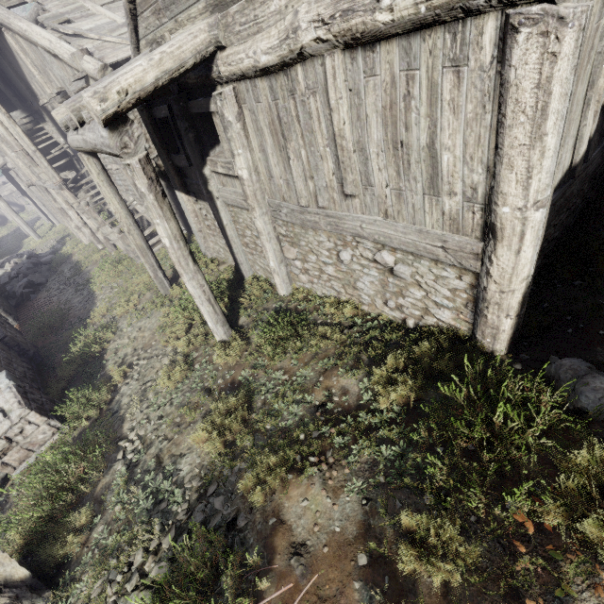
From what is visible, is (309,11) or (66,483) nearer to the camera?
(309,11)

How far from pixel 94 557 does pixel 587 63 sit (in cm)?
881

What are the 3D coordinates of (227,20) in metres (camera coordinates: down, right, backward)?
(-4.23, -1.11, -4.54)

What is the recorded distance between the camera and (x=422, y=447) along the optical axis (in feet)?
11.8

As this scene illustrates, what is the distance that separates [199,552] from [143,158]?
551cm

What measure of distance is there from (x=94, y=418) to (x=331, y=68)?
884 centimetres

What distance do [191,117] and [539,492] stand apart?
8425mm

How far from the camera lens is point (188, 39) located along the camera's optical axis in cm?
473

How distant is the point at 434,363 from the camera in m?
4.31

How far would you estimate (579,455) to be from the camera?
2.54m

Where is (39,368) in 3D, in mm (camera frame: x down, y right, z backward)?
(2430, -9601, -11031)

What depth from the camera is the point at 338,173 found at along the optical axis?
14.9ft

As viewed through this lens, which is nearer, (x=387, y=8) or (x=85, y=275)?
(x=387, y=8)

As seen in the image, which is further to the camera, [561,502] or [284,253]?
[284,253]

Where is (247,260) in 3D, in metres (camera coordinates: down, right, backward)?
(-1.28, -1.65, -9.19)

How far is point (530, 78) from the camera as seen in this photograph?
7.78 ft

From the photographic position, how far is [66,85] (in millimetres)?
11375

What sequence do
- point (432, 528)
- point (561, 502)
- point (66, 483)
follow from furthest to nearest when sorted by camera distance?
1. point (66, 483)
2. point (432, 528)
3. point (561, 502)

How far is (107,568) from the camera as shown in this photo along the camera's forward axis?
4047 millimetres

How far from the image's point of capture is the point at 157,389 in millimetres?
7258

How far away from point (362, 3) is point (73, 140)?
6.99 meters

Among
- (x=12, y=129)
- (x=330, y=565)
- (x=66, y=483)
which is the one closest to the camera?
(x=330, y=565)

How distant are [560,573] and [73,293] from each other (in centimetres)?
1833
